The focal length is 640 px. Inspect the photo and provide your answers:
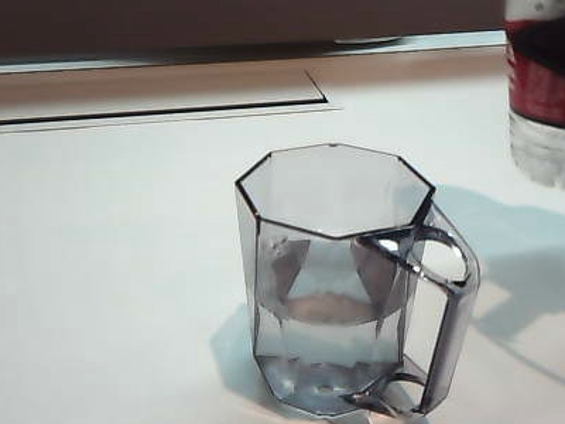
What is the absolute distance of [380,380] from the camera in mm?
290

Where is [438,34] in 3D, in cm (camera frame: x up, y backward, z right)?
(21.2, -76.0, 18.6)

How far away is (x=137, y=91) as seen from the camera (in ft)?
2.188

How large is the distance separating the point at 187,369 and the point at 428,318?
135mm

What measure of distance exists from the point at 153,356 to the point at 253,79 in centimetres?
42.2

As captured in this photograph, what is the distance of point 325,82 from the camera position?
68.6cm

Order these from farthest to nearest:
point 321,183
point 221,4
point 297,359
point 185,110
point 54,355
point 221,4
point 185,110
point 54,355
point 321,183
point 297,359

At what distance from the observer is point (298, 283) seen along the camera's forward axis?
10.15 inches

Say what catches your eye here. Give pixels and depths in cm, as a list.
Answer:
- mug (336, 281): 25.3 cm

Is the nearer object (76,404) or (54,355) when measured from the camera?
(76,404)

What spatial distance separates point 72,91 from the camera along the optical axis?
0.664 m

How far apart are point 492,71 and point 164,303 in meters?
0.505

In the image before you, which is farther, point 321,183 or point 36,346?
point 36,346

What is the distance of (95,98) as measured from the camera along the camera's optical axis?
25.51 inches

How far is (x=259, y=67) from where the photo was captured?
727mm

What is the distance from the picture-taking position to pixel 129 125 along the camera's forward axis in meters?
0.592

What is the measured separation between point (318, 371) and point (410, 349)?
73 millimetres

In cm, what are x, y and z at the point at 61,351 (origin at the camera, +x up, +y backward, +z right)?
(-7.3, -34.0, -11.5)
